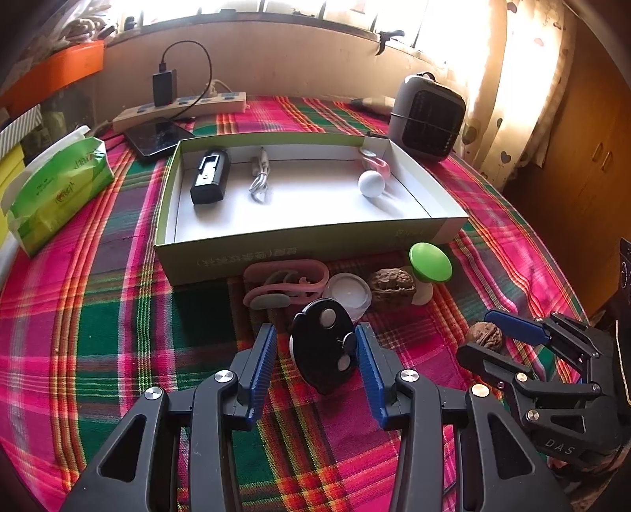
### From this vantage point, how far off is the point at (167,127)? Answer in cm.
25.9 centimetres

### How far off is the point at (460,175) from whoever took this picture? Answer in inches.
13.7 inches

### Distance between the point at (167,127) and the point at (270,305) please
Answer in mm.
319 millimetres

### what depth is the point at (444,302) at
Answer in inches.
6.5 inches

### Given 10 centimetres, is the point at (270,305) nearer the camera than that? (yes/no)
No

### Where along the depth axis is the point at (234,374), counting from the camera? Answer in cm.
7.6 centimetres

